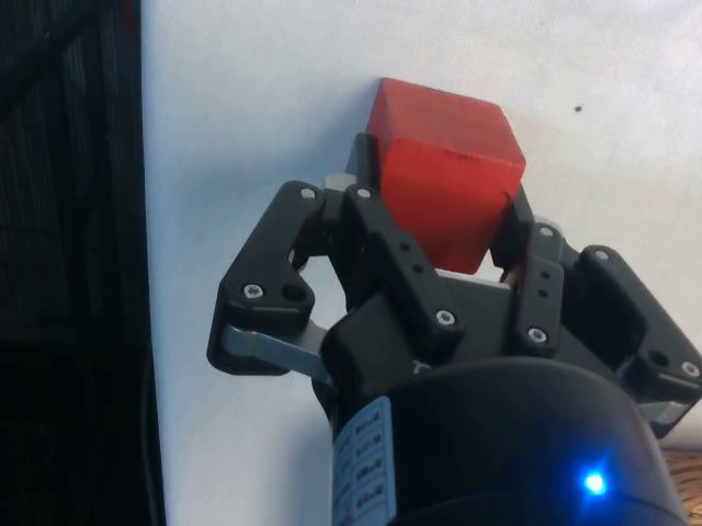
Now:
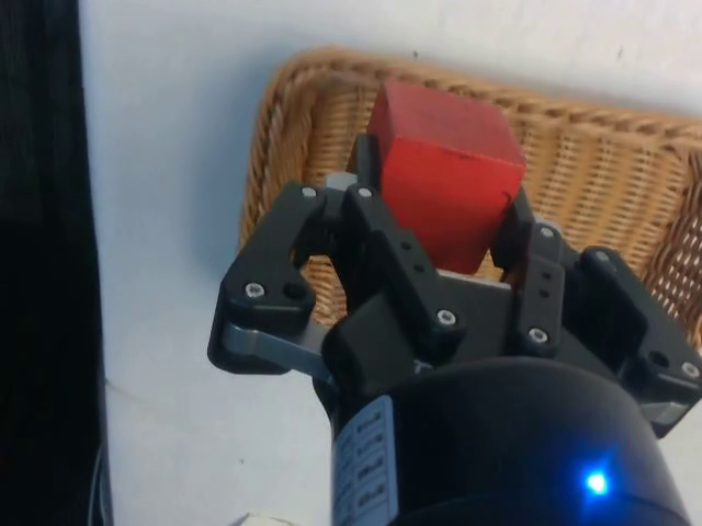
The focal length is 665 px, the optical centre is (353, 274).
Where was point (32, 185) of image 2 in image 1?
[62, 322]
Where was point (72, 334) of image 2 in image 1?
[107, 459]
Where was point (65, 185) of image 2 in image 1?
[94, 321]
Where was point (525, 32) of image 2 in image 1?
hidden
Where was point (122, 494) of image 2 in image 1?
out of view
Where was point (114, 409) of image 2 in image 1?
out of view
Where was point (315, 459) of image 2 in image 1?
out of view
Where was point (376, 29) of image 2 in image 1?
hidden
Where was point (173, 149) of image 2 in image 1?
[244, 496]
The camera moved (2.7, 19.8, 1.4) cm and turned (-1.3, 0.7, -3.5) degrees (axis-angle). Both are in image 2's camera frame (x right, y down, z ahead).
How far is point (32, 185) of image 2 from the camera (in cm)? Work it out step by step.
Same point in image 1: (62, 322)
Lens distortion: small
Corrected for the turn = (62, 322) rotated by (1.3, -0.7, 3.5) degrees = (51, 289)
Disparity in y = 289 − 185 = 104 px
Pixels from centre = 289 − 274 = 15 px
Depth = (focal length × move down − pixels from centre × move ahead) ÷ disparity = (665 × 19.8 − 15 × 1.4) ÷ 104 = (13167 − 21) ÷ 104 = 13146 ÷ 104 = 126.4 cm
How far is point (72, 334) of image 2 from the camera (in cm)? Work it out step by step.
Same point in image 1: (107, 459)
Lens distortion: small
Corrected for the turn = (107, 459) rotated by (1.3, -0.7, 3.5) degrees = (89, 428)
Disparity in y = 428 − 334 = 94 px
Pixels from centre = 428 − 274 = 154 px
Depth = (focal length × move down − pixels from centre × move ahead) ÷ disparity = (665 × 19.8 − 154 × 1.4) ÷ 94 = (13167 − 215.6) ÷ 94 = 12951.4 ÷ 94 = 137.8 cm
